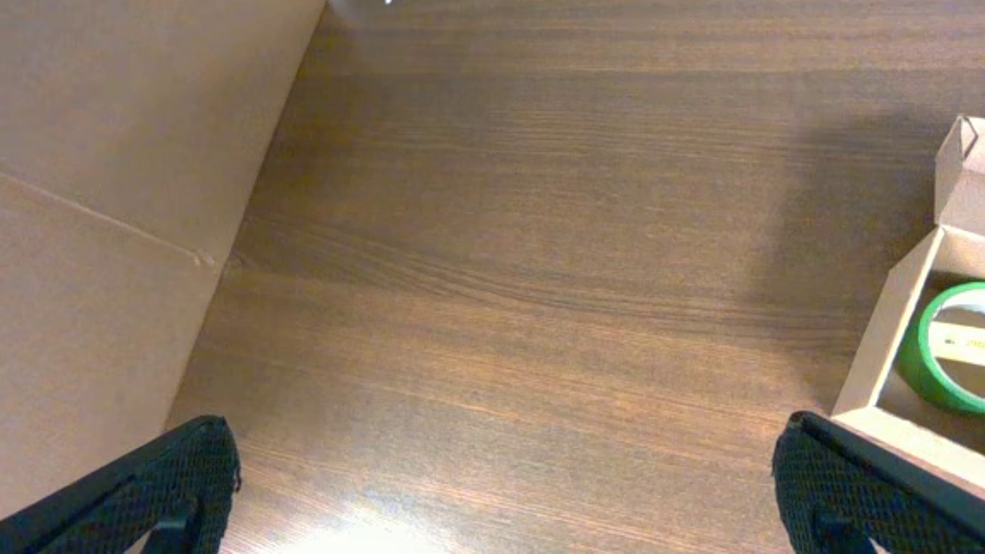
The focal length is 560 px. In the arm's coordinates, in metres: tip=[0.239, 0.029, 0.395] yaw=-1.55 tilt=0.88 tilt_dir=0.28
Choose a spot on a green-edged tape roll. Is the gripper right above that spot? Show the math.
Green-edged tape roll: at (919, 368)
Going straight down, the gripper lands at: (655, 468)
Gap right in the picture ≈ 0.191 m
Gap up in the picture ≈ 0.067 m
Picture right, in the arm's axes = (cos(yaw), sin(yaw)) = (cos(-1.55), sin(-1.55)) = (0.021, -1.000)
Picture up, in the arm's axes = (-sin(yaw), cos(yaw)) = (1.000, 0.021)
Move = gap right · picture right + gap up · picture up = 0.191 · (0.021, -1.000) + 0.067 · (1.000, 0.021) = (0.071, -0.190) m
Goal = tip + move = (0.239, 0.029) + (0.071, -0.190) = (0.310, -0.161) m
Distance to move = √(0.071² + (-0.190)²) = 0.203 m
Lined up (within 0.02 m)? 0.203 ≥ 0.02, so no
